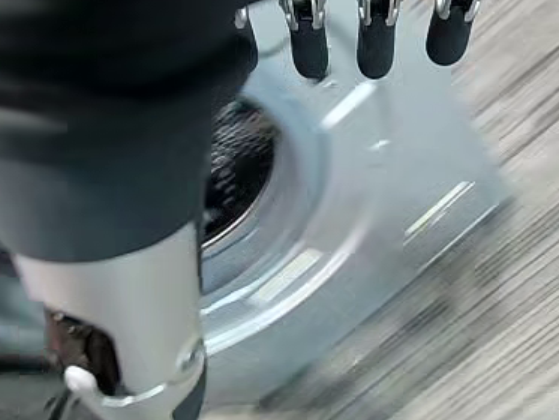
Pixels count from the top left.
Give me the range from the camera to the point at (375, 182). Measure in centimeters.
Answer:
Seen from the camera, the point at (375, 182) lies at a depth of 46.6 centimeters.
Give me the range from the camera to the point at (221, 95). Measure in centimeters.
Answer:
The point at (221, 95) appears at a camera distance of 6.6 centimeters.
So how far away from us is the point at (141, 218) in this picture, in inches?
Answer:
Measured from the camera, the point at (141, 218) is 2.7 inches away.
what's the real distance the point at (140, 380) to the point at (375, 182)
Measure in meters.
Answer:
The direct distance between the point at (140, 380) and the point at (375, 182) works out to 0.406 meters.
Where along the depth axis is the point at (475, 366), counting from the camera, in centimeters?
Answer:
The range from the camera to the point at (475, 366) is 62.4 centimeters.
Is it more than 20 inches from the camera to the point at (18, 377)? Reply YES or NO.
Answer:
NO
